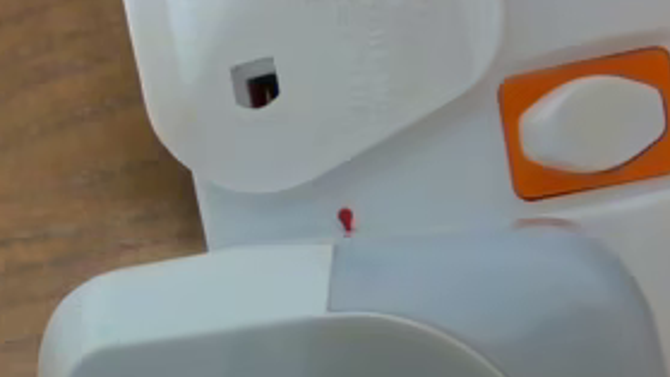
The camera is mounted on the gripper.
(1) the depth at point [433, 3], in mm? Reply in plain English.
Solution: In this image, the depth of point [433, 3] is roughly 98 millimeters.
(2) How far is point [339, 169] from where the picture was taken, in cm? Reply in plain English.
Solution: The distance between the lens and point [339, 169] is 10.2 centimeters.
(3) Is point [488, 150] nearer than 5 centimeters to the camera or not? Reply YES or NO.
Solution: NO
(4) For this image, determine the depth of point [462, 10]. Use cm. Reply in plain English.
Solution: From the lens, point [462, 10] is about 9.8 centimeters away.
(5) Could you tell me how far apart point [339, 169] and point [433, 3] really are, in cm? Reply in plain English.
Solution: From point [339, 169] to point [433, 3] it is 2.3 centimeters.
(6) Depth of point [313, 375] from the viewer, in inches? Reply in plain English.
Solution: The camera sees point [313, 375] at a depth of 2.9 inches.
